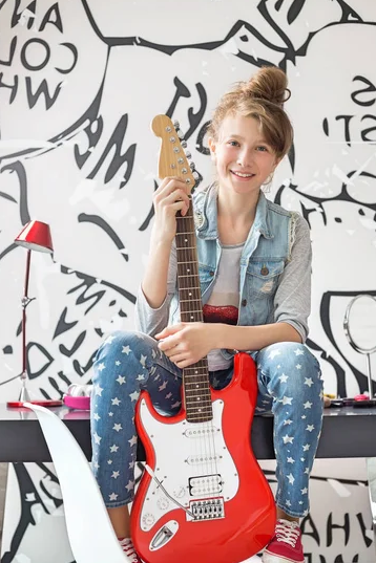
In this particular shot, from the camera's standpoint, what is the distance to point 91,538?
3.92 ft

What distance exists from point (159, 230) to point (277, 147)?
13.8 inches

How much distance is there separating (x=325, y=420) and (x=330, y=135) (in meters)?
1.11

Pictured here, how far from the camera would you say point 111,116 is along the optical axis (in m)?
2.28

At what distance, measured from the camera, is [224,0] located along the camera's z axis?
231 cm

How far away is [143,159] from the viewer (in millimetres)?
2261

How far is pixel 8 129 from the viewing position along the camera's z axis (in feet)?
7.46

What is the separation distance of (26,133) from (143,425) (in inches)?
50.0

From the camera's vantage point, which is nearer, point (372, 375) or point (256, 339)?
point (256, 339)

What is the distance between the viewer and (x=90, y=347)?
7.26 ft

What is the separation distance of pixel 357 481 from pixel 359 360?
36 centimetres

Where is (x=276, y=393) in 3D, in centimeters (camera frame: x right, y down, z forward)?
(16, 21, 133)

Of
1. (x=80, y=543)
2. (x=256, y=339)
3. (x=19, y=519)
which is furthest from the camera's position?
(x=19, y=519)

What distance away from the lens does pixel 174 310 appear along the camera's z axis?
1644mm

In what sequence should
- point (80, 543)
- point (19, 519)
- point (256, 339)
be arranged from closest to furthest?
point (80, 543) < point (256, 339) < point (19, 519)

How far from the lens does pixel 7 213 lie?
225 cm

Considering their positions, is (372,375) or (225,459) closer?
(225,459)

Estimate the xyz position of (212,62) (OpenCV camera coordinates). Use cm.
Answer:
(8, -69, 229)

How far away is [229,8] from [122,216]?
74 centimetres

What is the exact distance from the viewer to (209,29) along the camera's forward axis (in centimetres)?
230

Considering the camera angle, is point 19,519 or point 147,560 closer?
point 147,560

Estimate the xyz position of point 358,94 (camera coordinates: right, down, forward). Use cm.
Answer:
(53, -58, 228)

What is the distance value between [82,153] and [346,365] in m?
1.04
